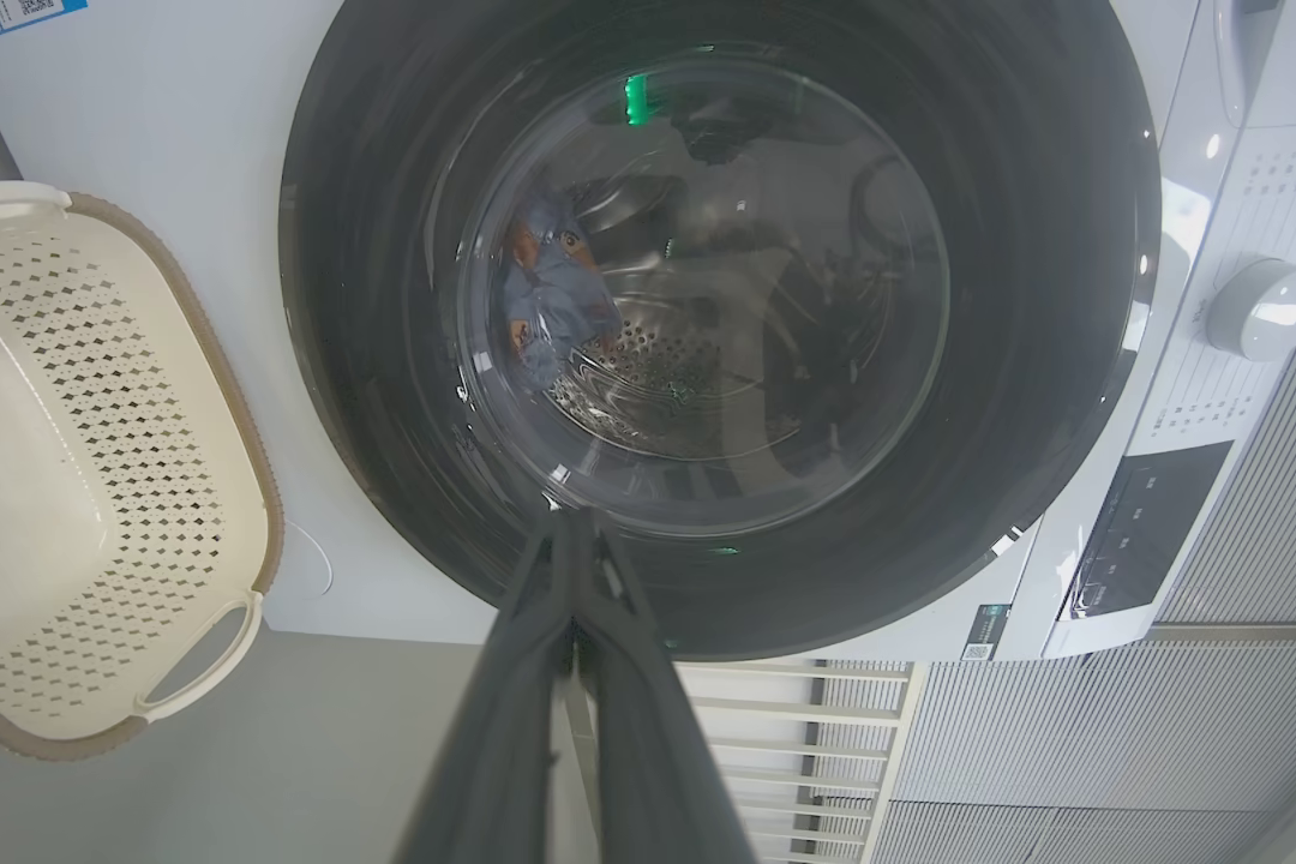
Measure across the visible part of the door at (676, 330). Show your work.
Physical span ≈ 44.1 cm
Edges: (290, 330), (1124, 330)
Span in the image = 1124 − 290 = 834 px
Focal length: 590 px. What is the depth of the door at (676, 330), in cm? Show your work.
Depth = focal length × physical span ÷ span in the image = 590 × 44.1 ÷ 834 = 31.2 cm
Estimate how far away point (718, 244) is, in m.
0.36
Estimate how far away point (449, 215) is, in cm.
33.2
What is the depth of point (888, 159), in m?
0.30
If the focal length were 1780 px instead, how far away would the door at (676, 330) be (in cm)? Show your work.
Depth = focal length × physical span ÷ span in the image = 1780 × 44.1 ÷ 834 = 94.1 cm
